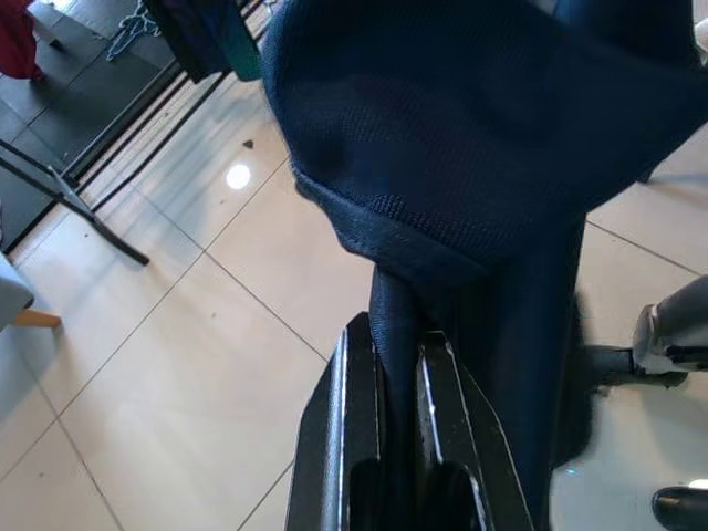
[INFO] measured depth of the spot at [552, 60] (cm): 9.2
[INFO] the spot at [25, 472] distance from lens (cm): 94.8
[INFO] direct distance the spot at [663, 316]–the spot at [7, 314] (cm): 123.0
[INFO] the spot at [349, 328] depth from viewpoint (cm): 8.9
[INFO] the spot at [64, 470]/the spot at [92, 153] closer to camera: spot at [64, 470]
